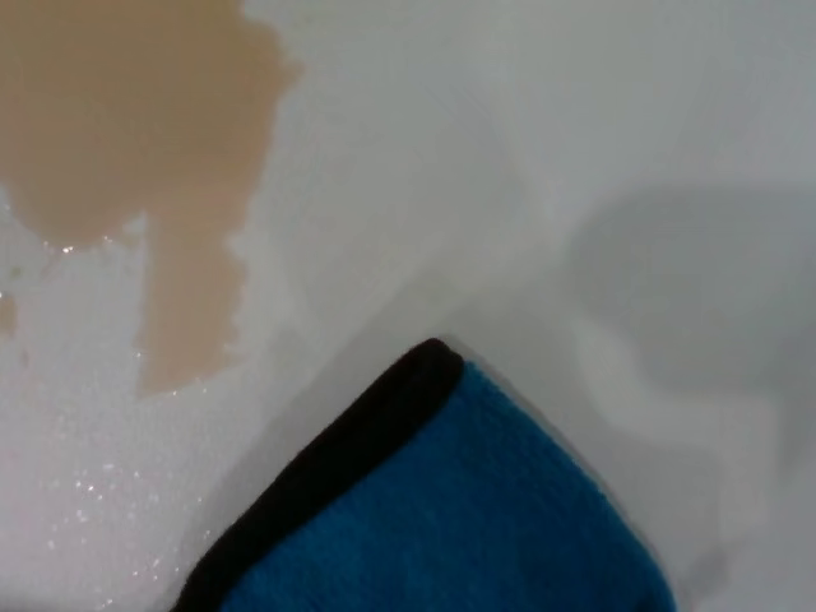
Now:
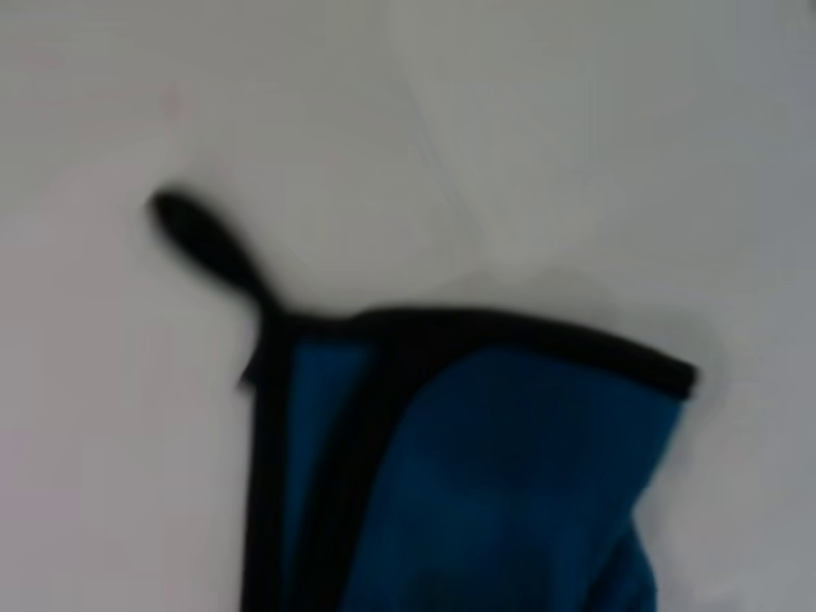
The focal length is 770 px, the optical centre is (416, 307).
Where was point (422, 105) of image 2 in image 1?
out of view
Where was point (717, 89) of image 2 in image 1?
out of view
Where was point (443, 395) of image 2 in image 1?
out of view
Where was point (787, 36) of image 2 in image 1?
out of view
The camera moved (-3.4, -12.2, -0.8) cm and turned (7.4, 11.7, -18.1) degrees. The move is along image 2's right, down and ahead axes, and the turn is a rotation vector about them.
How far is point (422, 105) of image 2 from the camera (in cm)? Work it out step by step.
In image 1: out of view, so can't triangulate
Depth by eye ≈ 22.0 cm
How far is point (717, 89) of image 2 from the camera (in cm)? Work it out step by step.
In image 1: out of view, so can't triangulate
Depth by eye ≈ 23.8 cm
